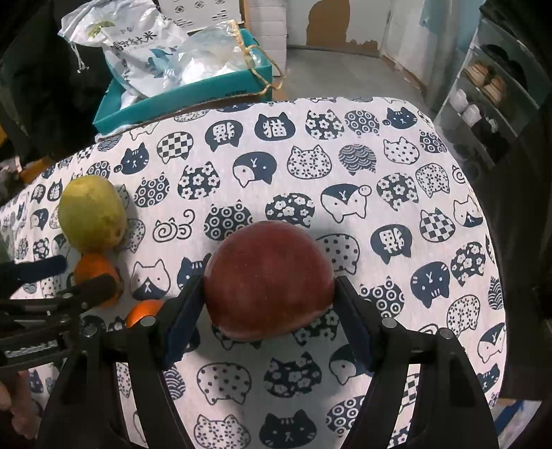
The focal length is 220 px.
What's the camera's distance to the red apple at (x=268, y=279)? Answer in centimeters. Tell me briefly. The depth of the red apple at (x=268, y=279) is 9.1 centimeters.
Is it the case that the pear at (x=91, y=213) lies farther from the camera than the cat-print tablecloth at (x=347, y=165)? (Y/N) N.
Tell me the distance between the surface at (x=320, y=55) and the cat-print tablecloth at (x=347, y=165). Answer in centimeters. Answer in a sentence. The distance of the surface at (x=320, y=55) from the cat-print tablecloth at (x=347, y=165) is about 137.5 centimeters.
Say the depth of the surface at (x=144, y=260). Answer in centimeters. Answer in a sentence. Measured from the camera, the surface at (x=144, y=260) is 16.4 centimeters away.
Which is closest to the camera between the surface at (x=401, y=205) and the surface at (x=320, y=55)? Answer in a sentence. The surface at (x=401, y=205) and the surface at (x=320, y=55) differ in depth, and the closer of them is the surface at (x=401, y=205).
